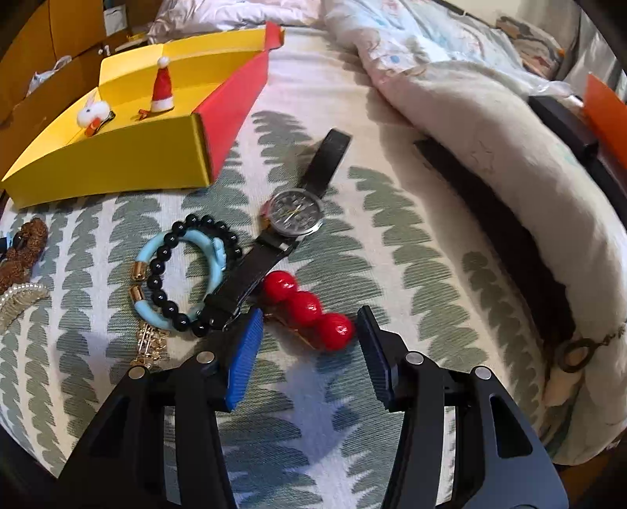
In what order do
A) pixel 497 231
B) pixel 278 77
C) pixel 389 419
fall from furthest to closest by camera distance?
pixel 278 77
pixel 497 231
pixel 389 419

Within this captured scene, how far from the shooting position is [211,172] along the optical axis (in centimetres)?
14.0

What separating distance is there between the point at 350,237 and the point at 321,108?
7.19 inches

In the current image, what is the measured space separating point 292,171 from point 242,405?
159mm

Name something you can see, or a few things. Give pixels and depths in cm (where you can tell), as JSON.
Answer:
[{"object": "bead bracelet", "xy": [188, 270]}, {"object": "bangle", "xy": [214, 254]}, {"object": "hat clip", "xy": [162, 92], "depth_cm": 19.1}, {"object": "red bead clip", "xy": [306, 309], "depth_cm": 11.2}, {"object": "watch", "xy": [294, 213], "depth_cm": 15.6}, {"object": "rabbit clip", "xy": [92, 111]}]

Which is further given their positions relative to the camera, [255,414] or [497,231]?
[497,231]

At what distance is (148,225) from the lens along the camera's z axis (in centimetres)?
13.9

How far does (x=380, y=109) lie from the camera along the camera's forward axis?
0.267m

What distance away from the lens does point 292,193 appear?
0.163 m

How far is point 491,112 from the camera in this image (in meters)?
0.143

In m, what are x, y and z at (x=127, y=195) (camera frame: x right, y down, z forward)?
(-0.142, -0.044, 0.147)

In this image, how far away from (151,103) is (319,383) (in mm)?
313

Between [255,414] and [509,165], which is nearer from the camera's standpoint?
[255,414]

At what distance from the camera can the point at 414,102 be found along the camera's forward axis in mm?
224

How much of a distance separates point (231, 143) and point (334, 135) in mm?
81

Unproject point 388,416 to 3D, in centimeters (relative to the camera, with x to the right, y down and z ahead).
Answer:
(4.1, 8.6, 10.1)

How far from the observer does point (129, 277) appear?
12.5 centimetres

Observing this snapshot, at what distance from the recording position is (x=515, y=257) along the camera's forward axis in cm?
17.7
